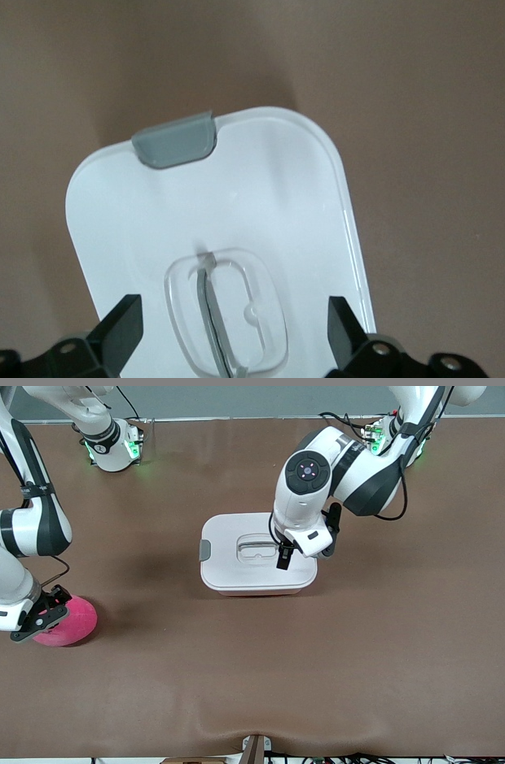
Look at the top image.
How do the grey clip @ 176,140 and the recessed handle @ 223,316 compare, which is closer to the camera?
The grey clip.

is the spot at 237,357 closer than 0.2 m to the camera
No.

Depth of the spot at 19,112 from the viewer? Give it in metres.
0.417 m.

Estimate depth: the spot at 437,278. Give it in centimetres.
39.0 cm.

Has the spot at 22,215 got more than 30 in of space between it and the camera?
No.

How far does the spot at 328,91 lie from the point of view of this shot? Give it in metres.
0.368 m.

